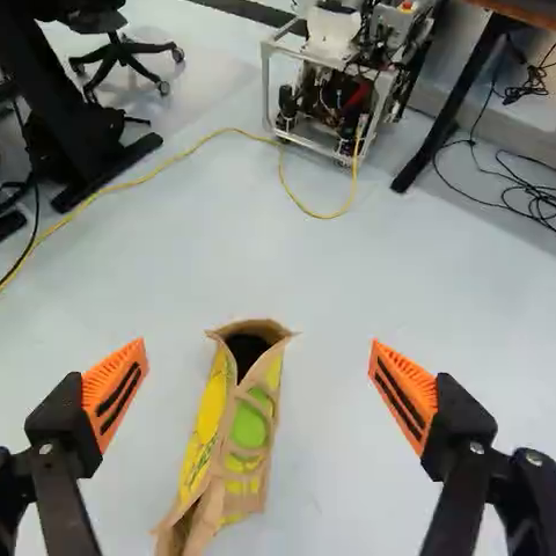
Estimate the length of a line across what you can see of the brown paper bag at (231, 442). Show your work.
True span: about 20.8 cm
Edge pixels: (192, 432), (270, 453)
Span in the image = sqrt((270 - 192)^2 + (453 - 432)^2) = 81 px
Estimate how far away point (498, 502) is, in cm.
10.5
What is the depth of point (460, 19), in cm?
106.0
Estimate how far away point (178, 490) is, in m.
0.70
